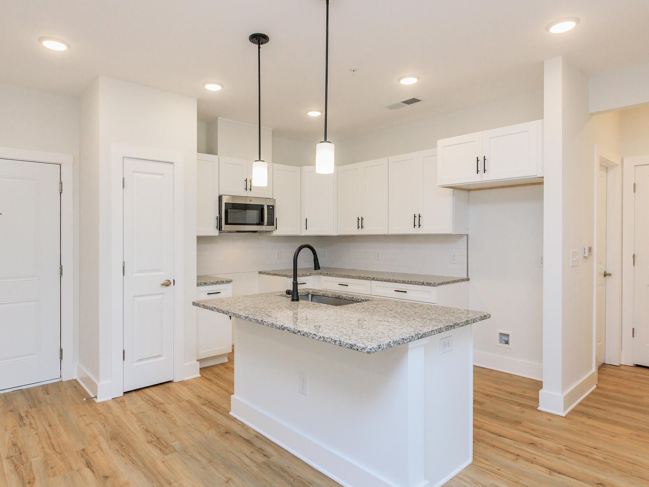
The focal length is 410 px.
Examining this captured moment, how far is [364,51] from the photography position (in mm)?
2868

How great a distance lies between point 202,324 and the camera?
4.00 meters

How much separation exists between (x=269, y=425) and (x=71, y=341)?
2.30 meters

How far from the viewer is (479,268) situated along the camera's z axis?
416cm

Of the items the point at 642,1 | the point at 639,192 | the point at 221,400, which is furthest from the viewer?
the point at 639,192

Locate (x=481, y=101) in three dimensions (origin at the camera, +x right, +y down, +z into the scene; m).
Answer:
(1.52, -1.37, 3.94)

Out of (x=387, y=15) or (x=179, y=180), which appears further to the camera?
(x=179, y=180)

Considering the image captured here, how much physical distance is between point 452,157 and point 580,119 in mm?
1002

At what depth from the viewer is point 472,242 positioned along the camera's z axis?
4.21 meters

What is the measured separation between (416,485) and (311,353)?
847mm

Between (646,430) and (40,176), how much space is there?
508 centimetres

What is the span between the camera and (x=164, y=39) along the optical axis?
2.68 metres

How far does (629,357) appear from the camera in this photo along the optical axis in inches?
161

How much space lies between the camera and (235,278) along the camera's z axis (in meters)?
4.87

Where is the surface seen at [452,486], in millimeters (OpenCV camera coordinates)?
(666, 1260, 2119)

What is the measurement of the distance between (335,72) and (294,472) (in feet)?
9.24

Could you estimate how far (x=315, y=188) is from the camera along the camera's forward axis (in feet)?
16.6

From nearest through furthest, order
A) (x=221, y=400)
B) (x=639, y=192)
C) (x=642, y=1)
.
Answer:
(x=642, y=1)
(x=221, y=400)
(x=639, y=192)

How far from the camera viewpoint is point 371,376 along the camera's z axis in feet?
6.74

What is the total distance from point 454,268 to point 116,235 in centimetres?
323

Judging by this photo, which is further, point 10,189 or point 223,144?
point 223,144

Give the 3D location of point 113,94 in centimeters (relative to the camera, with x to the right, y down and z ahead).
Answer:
(-171, -121, 333)
